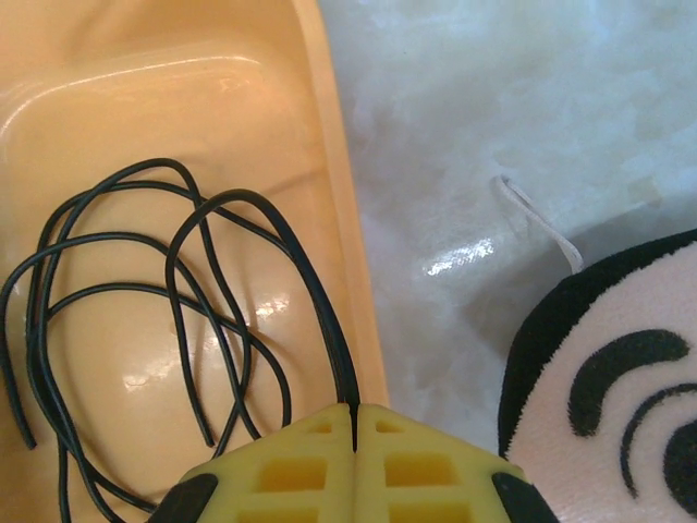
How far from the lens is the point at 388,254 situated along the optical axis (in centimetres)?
17.1

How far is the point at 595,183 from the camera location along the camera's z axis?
165 millimetres

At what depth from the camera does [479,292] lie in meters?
0.170

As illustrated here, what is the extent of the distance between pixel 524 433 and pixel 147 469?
15.3 cm

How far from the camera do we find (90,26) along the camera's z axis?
146mm

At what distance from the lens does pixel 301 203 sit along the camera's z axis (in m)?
0.167

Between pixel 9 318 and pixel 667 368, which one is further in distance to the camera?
pixel 9 318

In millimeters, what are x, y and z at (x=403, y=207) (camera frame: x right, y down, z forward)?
(22, -23, 170)

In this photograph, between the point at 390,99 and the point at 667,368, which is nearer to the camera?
the point at 667,368

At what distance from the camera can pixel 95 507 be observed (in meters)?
0.181

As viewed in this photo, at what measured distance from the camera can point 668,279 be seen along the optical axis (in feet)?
0.349

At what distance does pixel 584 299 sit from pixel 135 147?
16.9 centimetres

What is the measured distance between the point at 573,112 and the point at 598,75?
0.017m

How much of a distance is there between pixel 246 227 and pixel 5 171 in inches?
4.02

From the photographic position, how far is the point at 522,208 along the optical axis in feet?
0.516

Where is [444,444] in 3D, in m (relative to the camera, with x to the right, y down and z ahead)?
(0.016, 0.030, 0.073)

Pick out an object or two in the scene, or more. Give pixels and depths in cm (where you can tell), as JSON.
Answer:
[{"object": "black cable", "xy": [327, 316]}, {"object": "yellow bin", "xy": [343, 218], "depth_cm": 10.6}]
